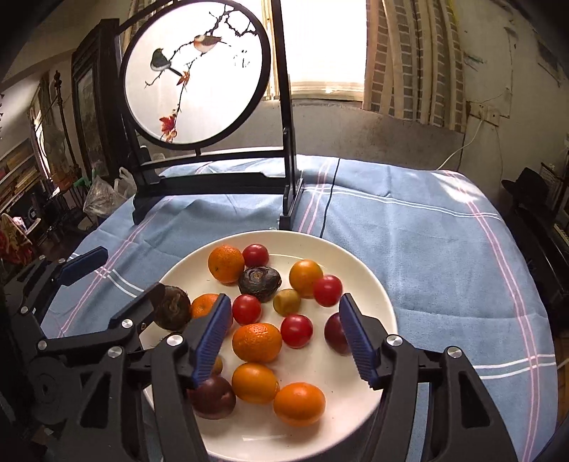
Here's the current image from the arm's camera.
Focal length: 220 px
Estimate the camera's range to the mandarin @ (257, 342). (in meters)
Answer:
0.162
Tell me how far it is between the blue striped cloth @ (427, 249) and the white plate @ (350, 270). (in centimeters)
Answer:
14.8
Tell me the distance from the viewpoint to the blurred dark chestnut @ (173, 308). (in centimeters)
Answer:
17.7
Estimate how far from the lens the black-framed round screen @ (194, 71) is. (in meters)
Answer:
0.251
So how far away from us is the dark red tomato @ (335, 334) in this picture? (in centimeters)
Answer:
17.0
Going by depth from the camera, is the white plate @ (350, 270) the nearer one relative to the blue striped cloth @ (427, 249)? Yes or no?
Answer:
yes
